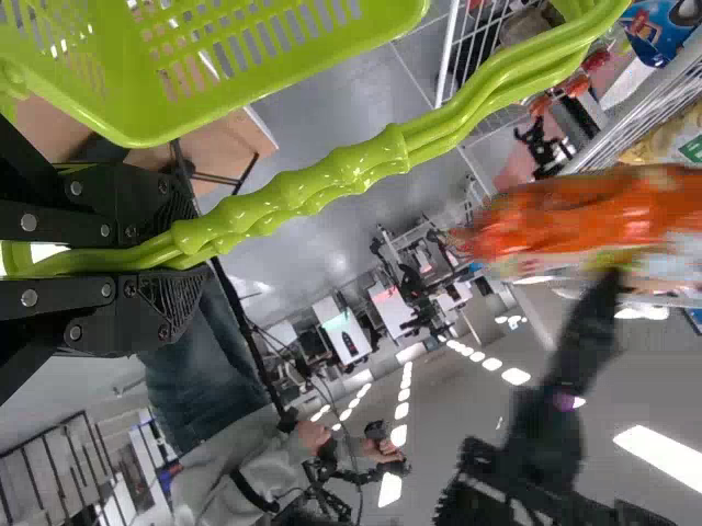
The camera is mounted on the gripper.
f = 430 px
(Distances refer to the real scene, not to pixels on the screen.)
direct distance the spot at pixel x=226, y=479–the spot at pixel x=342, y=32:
1112mm
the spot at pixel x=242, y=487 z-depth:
1071mm
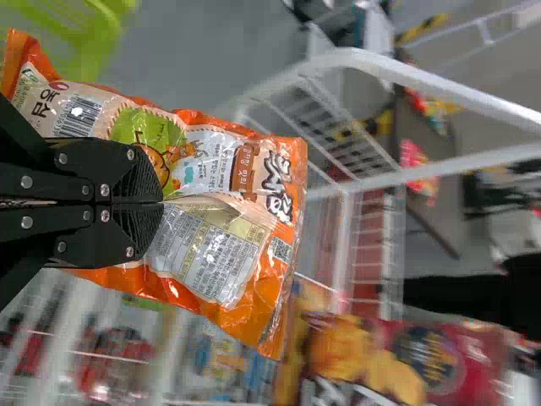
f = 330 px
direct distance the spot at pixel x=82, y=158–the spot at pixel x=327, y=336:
341mm
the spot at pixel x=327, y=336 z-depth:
383mm
